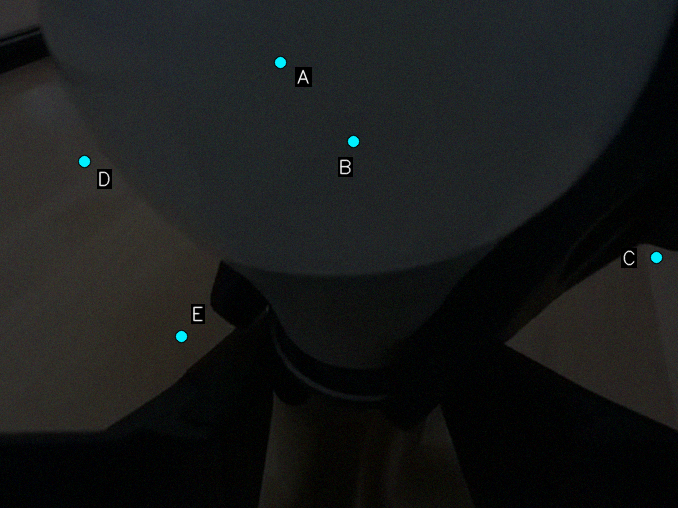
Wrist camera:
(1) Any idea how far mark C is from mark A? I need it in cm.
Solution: roughly 27.4 cm
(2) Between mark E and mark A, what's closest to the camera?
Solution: mark A
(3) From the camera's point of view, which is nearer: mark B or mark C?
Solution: mark B
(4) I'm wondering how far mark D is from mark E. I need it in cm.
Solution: roughly 16.6 cm
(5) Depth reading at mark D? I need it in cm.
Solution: roughly 28.4 cm
